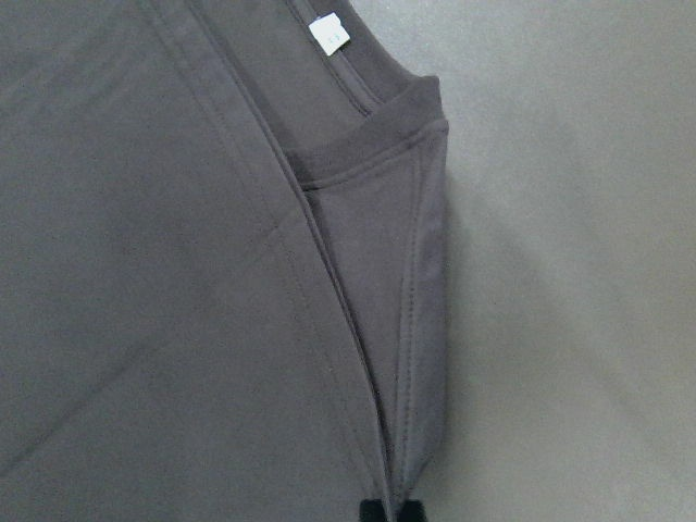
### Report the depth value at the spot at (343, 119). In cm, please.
23 cm.

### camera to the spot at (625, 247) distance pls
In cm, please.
20 cm.

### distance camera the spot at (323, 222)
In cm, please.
22 cm.

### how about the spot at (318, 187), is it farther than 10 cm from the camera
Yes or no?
Yes.

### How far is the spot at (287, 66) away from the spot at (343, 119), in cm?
4 cm.

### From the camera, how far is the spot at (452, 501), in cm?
21 cm.

